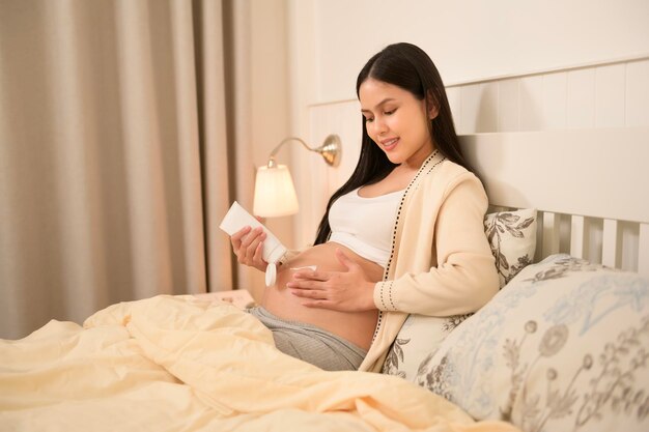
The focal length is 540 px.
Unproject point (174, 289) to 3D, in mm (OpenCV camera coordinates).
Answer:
(-648, 319, 2334)

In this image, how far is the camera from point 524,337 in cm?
84

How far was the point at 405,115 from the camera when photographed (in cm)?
132

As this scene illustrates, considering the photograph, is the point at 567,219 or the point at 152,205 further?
the point at 152,205

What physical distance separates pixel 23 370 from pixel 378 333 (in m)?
0.74

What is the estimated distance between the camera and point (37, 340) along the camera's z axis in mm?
1172

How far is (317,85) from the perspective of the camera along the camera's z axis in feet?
7.75

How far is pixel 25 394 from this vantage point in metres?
1.00

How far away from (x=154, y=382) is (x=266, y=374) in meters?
0.23

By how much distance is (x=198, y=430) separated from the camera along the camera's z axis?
904 mm

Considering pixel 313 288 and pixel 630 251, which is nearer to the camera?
pixel 630 251

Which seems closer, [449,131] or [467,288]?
[467,288]

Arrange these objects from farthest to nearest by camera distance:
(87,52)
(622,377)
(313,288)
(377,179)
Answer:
(87,52) → (377,179) → (313,288) → (622,377)

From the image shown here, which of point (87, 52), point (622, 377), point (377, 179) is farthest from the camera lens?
point (87, 52)

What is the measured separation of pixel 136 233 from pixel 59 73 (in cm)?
66

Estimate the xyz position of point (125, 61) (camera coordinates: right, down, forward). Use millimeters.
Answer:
(-770, -599, 2092)

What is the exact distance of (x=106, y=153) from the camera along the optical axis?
216 cm

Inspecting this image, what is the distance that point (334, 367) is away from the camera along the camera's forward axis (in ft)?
4.00

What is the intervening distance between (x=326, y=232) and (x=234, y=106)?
2.95 ft

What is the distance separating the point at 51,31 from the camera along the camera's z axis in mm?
1993

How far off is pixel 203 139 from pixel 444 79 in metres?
1.12

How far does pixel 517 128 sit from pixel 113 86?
1.59 m

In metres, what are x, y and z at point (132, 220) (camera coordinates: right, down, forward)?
(-0.77, 0.02, 2.15)
